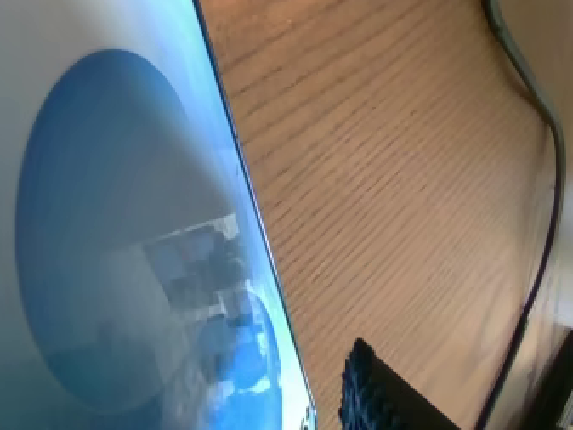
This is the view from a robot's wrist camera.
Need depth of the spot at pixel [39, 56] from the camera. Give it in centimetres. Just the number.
7.1
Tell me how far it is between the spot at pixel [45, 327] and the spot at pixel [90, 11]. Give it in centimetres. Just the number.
4.6
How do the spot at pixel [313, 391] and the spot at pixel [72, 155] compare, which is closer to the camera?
spot at pixel [72, 155]
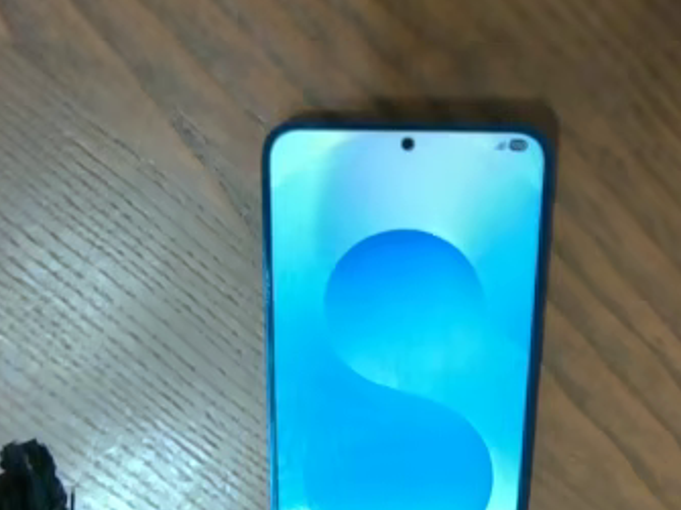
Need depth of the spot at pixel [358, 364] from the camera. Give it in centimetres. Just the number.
18.2
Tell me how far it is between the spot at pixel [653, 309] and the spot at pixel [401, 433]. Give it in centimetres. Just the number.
8.2
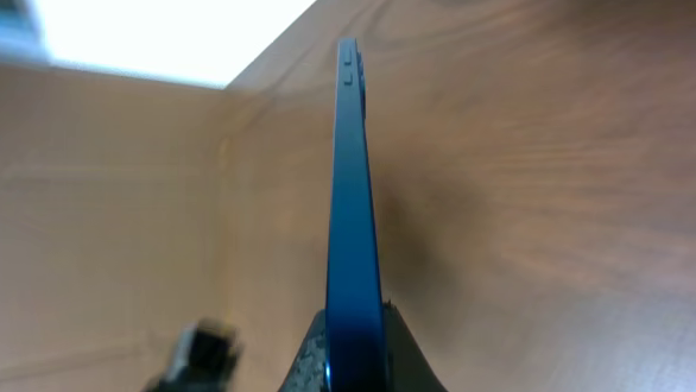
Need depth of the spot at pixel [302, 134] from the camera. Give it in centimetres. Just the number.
57.3
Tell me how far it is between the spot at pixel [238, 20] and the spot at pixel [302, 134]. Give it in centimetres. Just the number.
22.2
